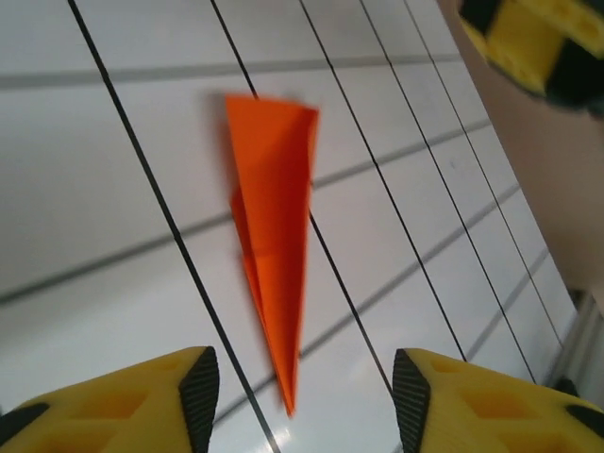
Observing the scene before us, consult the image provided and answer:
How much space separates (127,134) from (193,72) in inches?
2.74

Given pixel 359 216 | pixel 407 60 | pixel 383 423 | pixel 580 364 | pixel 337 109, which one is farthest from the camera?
pixel 580 364

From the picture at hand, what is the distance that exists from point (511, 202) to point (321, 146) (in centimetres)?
33.1

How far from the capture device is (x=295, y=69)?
1.022 feet

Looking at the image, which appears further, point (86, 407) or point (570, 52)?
point (570, 52)

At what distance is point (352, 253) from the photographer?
29.3 centimetres

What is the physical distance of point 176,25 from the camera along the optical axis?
0.25 metres

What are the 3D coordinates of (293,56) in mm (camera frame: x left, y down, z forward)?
(5, -146, 315)

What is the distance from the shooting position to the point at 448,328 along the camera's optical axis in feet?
1.12

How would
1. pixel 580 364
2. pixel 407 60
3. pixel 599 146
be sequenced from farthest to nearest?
pixel 599 146 → pixel 580 364 → pixel 407 60

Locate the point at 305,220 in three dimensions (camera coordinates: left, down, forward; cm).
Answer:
(-0.3, -0.6, 25.9)

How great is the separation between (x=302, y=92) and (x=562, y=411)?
0.29 m

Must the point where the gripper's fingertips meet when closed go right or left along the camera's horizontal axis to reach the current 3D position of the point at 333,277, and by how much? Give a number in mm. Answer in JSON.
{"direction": "right", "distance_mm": 23}

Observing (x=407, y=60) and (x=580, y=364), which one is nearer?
(x=407, y=60)

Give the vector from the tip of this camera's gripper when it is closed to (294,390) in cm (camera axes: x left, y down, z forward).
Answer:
(0.5, 6.4, 13.2)

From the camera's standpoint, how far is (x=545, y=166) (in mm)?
567

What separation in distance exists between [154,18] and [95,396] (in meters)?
0.25

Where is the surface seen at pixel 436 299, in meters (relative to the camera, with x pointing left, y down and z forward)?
(-0.125, 0.065, 0.342)

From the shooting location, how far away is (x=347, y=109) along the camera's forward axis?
0.34 metres

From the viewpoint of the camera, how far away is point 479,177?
459 mm

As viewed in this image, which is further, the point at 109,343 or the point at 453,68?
the point at 453,68

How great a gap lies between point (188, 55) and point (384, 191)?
194 millimetres

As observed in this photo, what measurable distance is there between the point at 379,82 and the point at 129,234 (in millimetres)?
295

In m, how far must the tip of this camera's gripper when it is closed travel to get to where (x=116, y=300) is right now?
0.13

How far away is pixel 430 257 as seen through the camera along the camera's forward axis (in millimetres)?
353

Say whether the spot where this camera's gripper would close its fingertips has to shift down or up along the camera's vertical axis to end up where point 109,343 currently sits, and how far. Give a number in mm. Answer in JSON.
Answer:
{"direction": "down", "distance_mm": 21}

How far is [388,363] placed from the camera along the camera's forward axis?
11.17 inches
